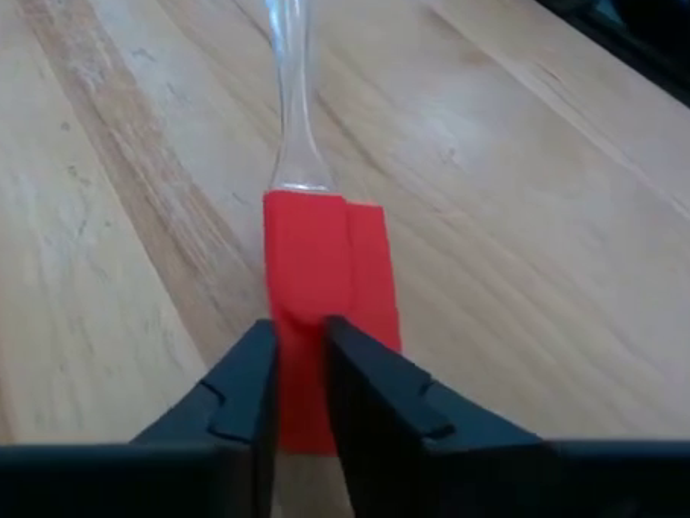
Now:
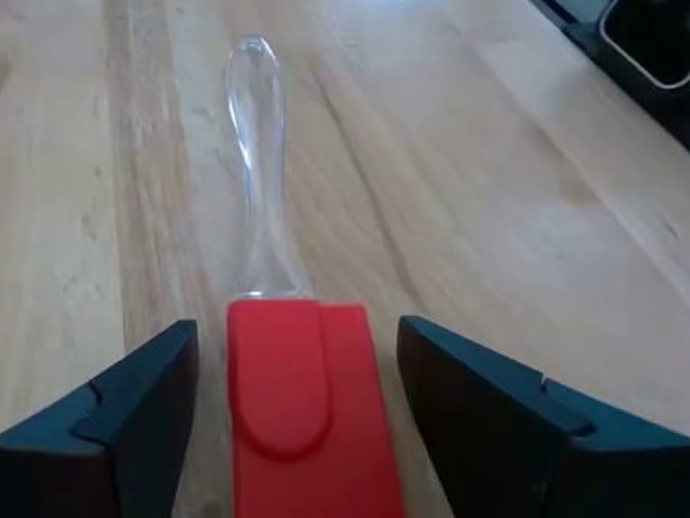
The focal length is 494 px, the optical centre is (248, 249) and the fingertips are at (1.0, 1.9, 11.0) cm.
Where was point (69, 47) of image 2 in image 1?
out of view
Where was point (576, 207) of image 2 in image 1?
[478, 68]
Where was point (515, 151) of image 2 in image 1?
[419, 33]
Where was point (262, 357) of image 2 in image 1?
[297, 243]
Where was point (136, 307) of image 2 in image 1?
[148, 229]
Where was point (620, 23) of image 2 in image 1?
out of view
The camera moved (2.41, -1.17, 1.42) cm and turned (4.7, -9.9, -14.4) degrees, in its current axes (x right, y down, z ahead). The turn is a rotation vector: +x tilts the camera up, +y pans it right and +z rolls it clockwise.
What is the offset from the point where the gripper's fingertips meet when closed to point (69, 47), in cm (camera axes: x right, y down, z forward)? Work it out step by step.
In image 1: out of view, so can't triangulate
Estimated depth ≈ 17.6 cm
Right of the camera ≈ -6.5 cm
Down from the camera ≈ -7.3 cm
From the fingertips = (right, down, depth) − fingertips = (-6.5, -7.3, 17.6) − (1.0, 1.9, 11.0) = (-7.5, -9.2, 6.6) cm
If I closed now, would that point be between the fingertips? no
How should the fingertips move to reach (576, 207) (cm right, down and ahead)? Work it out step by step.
In image 1: (478, 68)
Lens distortion: small
Without the rotation = (478, 68) rotated by (-4.7, 9.9, 14.4) degrees = (622, 174)
Parallax in x = 622 − 576 = 46 px
Pixels from centre = 622 − 248 = 374 px
Depth = (focal length × move right − pixels from centre × move ahead) ÷ parallax = (494 × 2.41 − 374 × 1.42) ÷ 46 = (1190.54 − 531.08) ÷ 46 = 659.46 ÷ 46 = 14.3 cm
Right of the camera = (x − centre x) × depth ÷ focal length = (576 − 248) × 14.3 ÷ 494 = 9.5 cm
Down from the camera = (y − centre y) × depth ÷ focal length = (207 − 249) × 14.3 ÷ 494 = -1.2 cm
From the fingertips = (right, down, depth) − fingertips = (9.5, -1.2, 14.3) − (1.0, 1.9, 11.0) = (8.5, -3.1, 3.3) cm
If I closed now, would that point be between the fingertips? no
